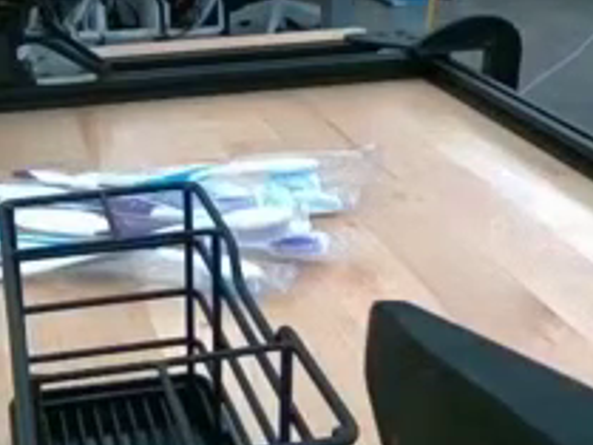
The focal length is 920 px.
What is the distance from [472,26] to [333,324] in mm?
447

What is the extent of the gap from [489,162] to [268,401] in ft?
1.00

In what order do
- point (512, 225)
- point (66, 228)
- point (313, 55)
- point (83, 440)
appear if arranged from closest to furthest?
point (83, 440) → point (66, 228) → point (512, 225) → point (313, 55)

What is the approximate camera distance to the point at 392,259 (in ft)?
1.72

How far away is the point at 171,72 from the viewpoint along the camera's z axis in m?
0.78

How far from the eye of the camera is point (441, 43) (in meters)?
0.83

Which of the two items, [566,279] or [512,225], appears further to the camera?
[512,225]

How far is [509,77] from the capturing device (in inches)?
33.63

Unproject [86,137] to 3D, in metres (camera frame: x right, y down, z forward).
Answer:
(-0.157, -0.064, 0.673)

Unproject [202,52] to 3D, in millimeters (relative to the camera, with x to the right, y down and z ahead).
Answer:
(-87, -156, 838)

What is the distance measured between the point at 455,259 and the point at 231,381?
16.6cm

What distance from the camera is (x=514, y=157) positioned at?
26.34 inches

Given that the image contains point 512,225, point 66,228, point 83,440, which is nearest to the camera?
point 83,440

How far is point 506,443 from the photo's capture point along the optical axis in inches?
3.30

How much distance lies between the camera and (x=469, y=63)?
83.6 cm

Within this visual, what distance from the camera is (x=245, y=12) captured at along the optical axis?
11.642 ft

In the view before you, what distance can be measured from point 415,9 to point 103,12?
2.13 metres

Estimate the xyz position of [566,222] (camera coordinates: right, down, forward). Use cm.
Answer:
(15.0, -0.1, 57.8)

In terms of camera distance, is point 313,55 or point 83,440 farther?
point 313,55

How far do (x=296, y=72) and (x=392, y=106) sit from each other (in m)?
0.09

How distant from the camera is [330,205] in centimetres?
57.1

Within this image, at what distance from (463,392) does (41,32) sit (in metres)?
0.71
